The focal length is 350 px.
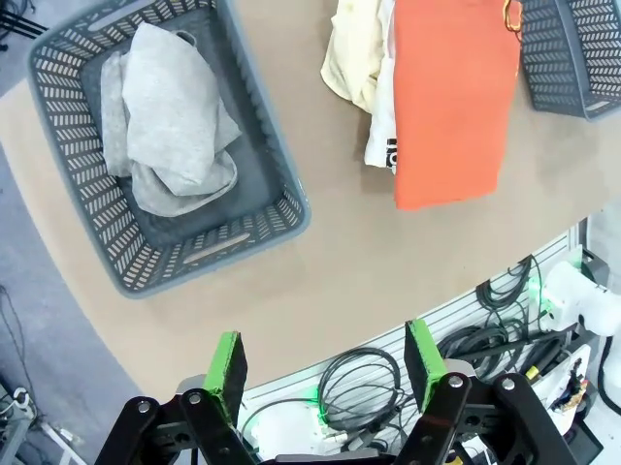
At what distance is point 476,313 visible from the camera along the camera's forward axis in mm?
787

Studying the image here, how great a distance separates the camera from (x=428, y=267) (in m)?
0.546

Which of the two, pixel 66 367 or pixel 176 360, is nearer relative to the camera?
pixel 176 360

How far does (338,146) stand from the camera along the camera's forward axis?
0.461 m

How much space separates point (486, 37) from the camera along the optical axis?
0.337 metres

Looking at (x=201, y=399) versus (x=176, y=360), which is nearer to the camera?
(x=201, y=399)

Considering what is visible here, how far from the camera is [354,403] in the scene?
2.613 ft

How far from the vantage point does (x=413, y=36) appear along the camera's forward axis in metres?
0.336

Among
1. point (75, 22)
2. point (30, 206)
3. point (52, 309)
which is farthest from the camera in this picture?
point (52, 309)

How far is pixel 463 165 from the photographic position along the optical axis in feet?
1.315

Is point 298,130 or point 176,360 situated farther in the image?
point 176,360

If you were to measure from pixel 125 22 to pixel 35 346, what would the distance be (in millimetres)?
1756

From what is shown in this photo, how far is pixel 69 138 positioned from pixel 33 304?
58.35 inches

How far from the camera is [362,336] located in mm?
563

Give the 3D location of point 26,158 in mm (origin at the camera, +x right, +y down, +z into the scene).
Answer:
(-402, -107, 377)

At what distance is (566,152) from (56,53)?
82.4 cm

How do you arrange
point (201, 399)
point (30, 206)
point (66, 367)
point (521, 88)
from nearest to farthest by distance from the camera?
point (201, 399)
point (30, 206)
point (521, 88)
point (66, 367)

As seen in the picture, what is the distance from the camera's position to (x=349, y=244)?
0.507 meters

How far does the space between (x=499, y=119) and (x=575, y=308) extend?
2.030ft

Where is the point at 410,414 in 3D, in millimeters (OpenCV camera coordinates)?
(280, 493, 843)

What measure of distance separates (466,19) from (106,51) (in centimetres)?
44.8

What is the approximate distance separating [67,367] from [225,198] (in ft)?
5.363

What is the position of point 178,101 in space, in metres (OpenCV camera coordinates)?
(-0.127, -0.129, 0.311)
